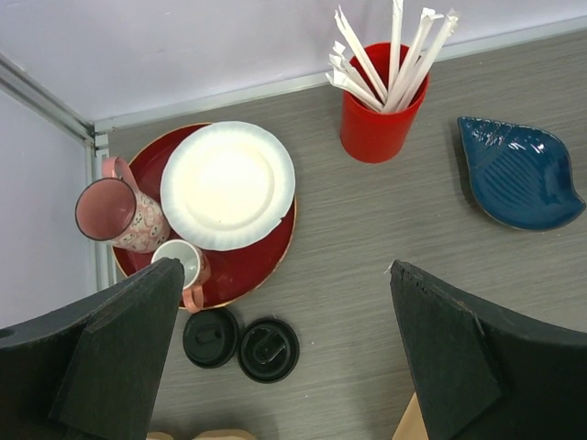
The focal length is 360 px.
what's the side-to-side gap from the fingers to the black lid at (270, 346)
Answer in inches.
left 1.2in
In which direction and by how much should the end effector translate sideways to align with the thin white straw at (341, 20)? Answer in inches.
right 2.4in
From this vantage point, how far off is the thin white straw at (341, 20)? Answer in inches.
16.3in
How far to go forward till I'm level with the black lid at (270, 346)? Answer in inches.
4.2in
